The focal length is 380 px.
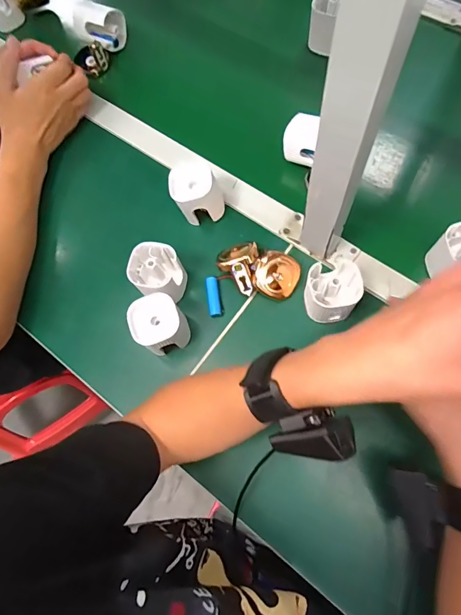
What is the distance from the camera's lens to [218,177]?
0.52 metres

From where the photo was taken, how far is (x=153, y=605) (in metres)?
0.25

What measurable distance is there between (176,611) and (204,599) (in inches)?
1.29

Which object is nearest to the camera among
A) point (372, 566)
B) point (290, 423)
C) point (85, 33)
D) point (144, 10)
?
point (290, 423)

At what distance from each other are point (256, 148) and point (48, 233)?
0.55 meters

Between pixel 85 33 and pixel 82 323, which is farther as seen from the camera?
pixel 85 33

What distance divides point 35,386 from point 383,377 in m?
0.83

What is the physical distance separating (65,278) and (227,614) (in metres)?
0.43

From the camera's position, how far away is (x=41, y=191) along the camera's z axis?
1.789ft

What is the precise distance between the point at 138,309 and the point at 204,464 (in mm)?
185

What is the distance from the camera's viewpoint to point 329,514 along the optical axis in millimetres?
408

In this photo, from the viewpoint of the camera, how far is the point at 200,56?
77.0cm

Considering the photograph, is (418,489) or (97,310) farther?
(97,310)

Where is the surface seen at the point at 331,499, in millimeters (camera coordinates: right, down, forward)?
(109, 208, 413)

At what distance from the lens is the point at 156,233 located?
55.8 cm

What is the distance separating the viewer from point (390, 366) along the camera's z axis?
228mm

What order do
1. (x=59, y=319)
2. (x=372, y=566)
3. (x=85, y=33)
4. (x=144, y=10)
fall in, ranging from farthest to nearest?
(x=144, y=10) → (x=85, y=33) → (x=59, y=319) → (x=372, y=566)

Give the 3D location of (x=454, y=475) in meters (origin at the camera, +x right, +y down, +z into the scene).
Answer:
(0.180, 0.135, 0.308)

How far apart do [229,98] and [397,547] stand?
0.85m

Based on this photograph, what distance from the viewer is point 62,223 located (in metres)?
0.55

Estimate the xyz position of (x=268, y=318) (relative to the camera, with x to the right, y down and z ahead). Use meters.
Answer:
(0.050, 0.015, 0.505)

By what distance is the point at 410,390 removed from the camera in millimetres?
225

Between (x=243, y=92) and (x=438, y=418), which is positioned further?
(x=243, y=92)
